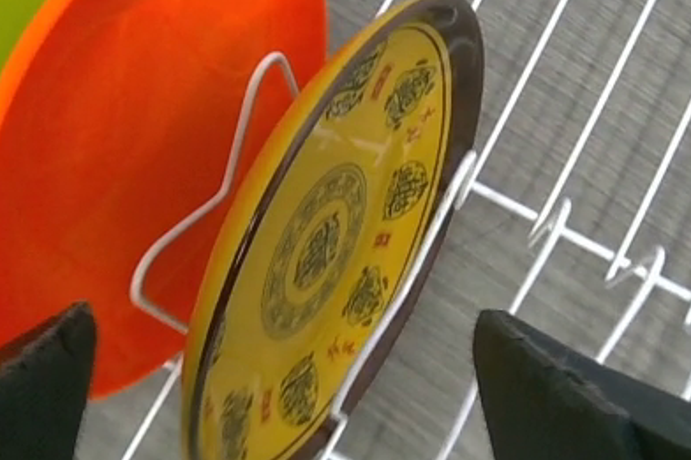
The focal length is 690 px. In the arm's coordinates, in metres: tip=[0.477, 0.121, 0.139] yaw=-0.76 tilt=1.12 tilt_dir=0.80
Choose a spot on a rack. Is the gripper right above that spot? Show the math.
Rack: pixel (660, 198)
Spot straight below the gripper: (292, 352)
Error right in the image ≈ 0.147 m
Error up in the image ≈ 0.063 m
Image right, in the arm's axes = (cos(yaw), sin(yaw)) = (cos(-0.76), sin(-0.76)) = (0.725, -0.689)
Image up, in the arm's axes = (-sin(yaw), cos(yaw)) = (0.689, 0.725)
Move = error right × image right + error up × image up = 0.147 × (0.725, -0.689) + 0.063 × (0.689, 0.725) = (0.150, -0.056) m
New position = tip + move = (0.477, 0.121) + (0.150, -0.056) = (0.627, 0.065) m
Length of the move = √(0.150² + (-0.056)²) = 0.160 m
Lined up (within 0.02 m)? 0.160 ≥ 0.02, so no
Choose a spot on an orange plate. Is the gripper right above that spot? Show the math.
Orange plate: pixel (44, 189)
Spot straight below the gripper: (292, 352)
Error right in the image ≈ -0.057 m
Error up in the image ≈ 0.033 m
Image right, in the arm's axes = (cos(yaw), sin(yaw)) = (cos(-0.76), sin(-0.76)) = (0.725, -0.689)
Image up, in the arm's axes = (-sin(yaw), cos(yaw)) = (0.689, 0.725)
Move = error right × image right + error up × image up = -0.057 × (0.725, -0.689) + 0.033 × (0.689, 0.725) = (-0.019, 0.063) m
New position = tip + move = (0.477, 0.121) + (-0.019, 0.063) = (0.458, 0.184) m
Length of the move = √((-0.019)² + 0.063²) = 0.066 m
Lined up (within 0.02 m)? 0.066 ≥ 0.02, so no
